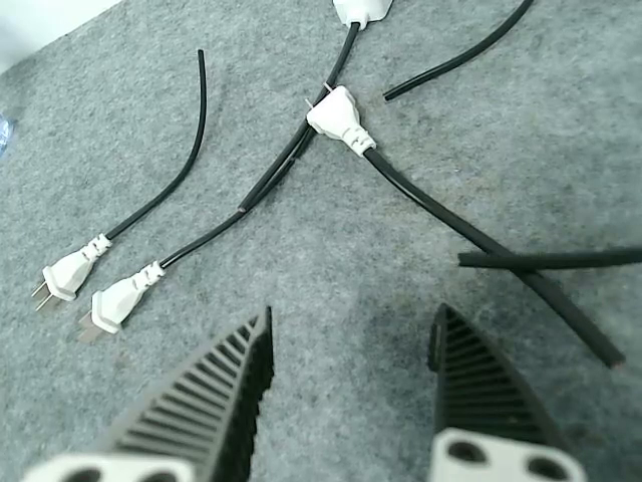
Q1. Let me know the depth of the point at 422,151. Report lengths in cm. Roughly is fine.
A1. Maybe 20 centimeters.

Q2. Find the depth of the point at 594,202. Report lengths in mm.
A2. The depth is 167 millimeters.

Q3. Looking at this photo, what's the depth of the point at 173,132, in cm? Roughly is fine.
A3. Looks like 28 centimeters.

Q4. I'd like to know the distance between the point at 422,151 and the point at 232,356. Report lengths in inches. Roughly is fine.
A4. ~5 inches

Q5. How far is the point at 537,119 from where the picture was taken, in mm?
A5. 189 millimeters from the camera.

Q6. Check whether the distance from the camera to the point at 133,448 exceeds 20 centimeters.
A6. No.

